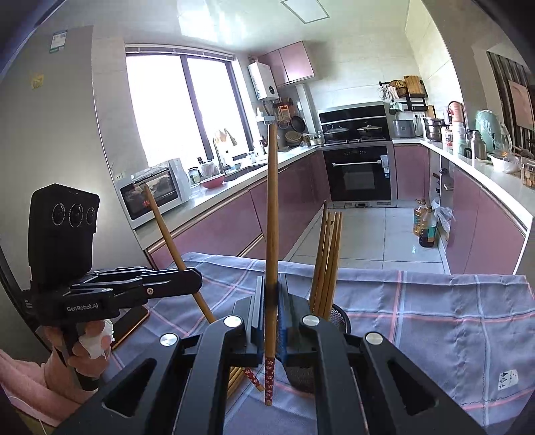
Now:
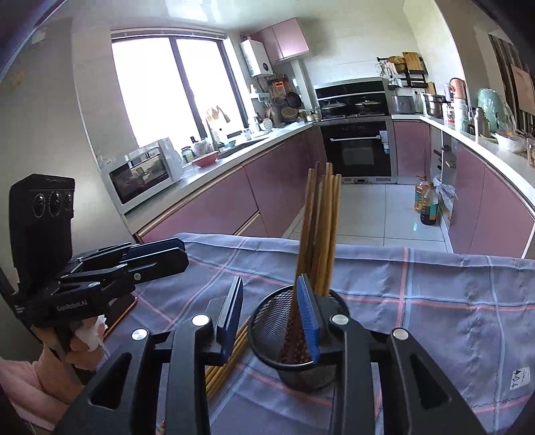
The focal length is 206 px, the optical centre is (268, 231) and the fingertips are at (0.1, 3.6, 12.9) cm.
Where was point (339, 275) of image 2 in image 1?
[340, 295]
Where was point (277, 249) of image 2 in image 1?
[285, 271]
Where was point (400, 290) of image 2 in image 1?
[394, 307]
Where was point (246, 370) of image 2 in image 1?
[258, 376]
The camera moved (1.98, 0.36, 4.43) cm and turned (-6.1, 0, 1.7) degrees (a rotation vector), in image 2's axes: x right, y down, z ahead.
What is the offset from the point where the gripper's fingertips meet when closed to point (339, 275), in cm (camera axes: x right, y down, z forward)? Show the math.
Match in image 1: (340, 295)
Lens distortion: small
With the camera's turn undone = (340, 295) rotated by (6.1, 0, -1.7) degrees = (340, 270)
Shift in y = 270 − 275 = -5 px, too small to triangulate
Depth ≈ 30.6 cm
Right of the camera ≈ 11.1 cm
Down from the camera ≈ 6.9 cm
From the fingertips = (right, down, depth) − fingertips = (11.1, 6.9, 30.6) − (0.1, 3.6, 12.9) = (11.0, 3.3, 17.7) cm
Between the fingers? no
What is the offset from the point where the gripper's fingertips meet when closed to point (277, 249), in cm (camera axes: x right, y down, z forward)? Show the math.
Match in image 1: (285, 271)
Lens distortion: small
With the camera's turn undone = (285, 271) rotated by (6.1, 0, -1.7) degrees = (286, 248)
Shift in x = 286 − 277 = 9 px, too small to triangulate
Depth ≈ 39.6 cm
Right of the camera = (x − centre x) × depth ÷ focal length = (277 − 268) × 39.6 ÷ 206 = 1.7 cm
Down from the camera = (y − centre y) × depth ÷ focal length = (249 − 231) × 39.6 ÷ 206 = 3.5 cm
From the fingertips = (right, down, depth) − fingertips = (1.7, 3.5, 39.6) − (0.1, 3.6, 12.9) = (1.6, -0.1, 26.7) cm
Between the fingers? no
